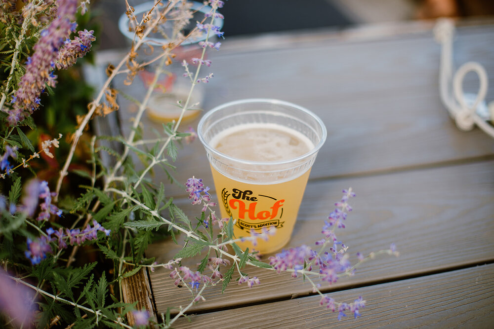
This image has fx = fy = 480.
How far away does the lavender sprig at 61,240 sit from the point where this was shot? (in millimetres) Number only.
315

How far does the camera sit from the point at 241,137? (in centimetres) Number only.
40.1

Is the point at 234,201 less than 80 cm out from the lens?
Yes.

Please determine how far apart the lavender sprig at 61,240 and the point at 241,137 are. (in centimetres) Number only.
16.2

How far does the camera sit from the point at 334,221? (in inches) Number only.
12.3

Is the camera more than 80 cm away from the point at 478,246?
No.

